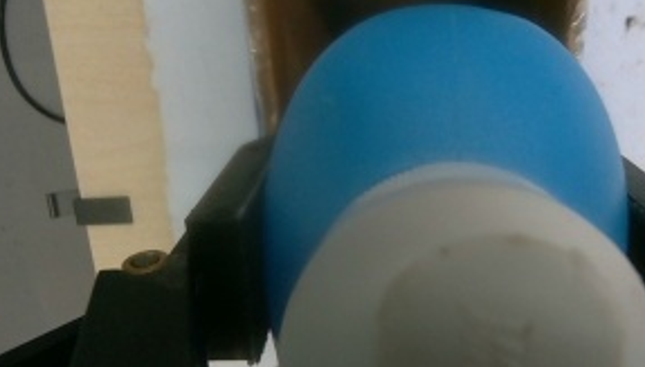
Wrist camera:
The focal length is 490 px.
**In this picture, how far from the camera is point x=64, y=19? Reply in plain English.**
Point x=64, y=19 lies at roughly 0.352 m from the camera.

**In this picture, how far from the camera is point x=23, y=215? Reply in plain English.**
Point x=23, y=215 lies at roughly 1.183 m from the camera.

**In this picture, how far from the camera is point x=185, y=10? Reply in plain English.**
Point x=185, y=10 lies at roughly 0.330 m from the camera.

